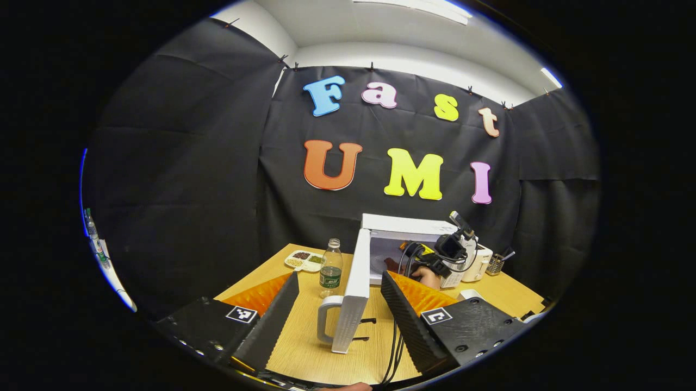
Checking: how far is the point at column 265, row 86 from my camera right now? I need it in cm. Around 72.2 cm
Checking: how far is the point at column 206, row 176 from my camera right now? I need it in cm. Around 58.3 cm
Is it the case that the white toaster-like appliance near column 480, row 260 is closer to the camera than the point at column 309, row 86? Yes
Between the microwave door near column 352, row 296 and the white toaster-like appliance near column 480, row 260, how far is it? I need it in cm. Around 61.2 cm
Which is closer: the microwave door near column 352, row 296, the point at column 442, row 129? The microwave door near column 352, row 296
